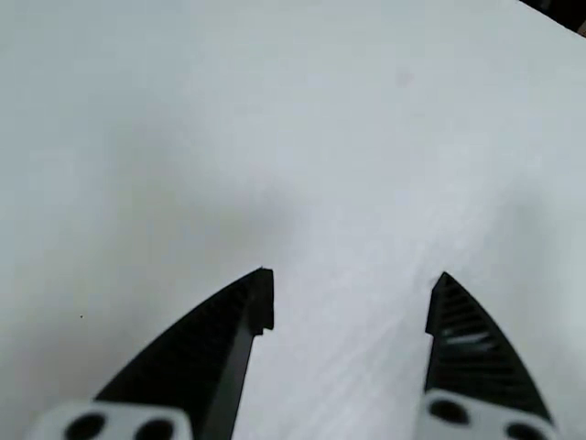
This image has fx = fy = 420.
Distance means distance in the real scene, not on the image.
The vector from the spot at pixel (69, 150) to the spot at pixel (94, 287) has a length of 3in.
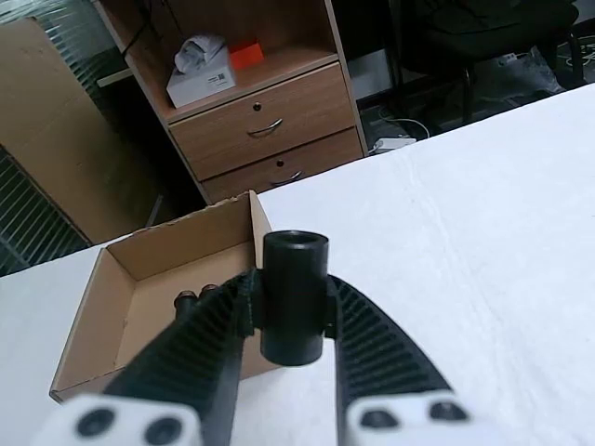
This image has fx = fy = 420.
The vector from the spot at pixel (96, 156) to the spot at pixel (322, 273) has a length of 41in.
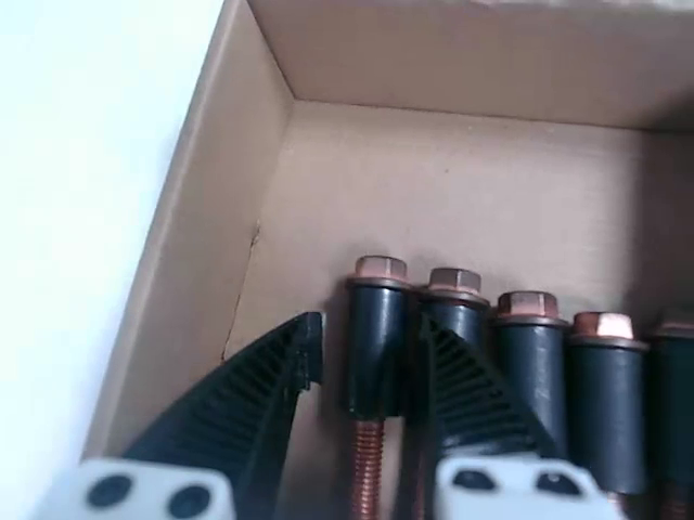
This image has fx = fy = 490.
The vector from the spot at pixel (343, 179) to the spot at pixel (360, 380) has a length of 3in.
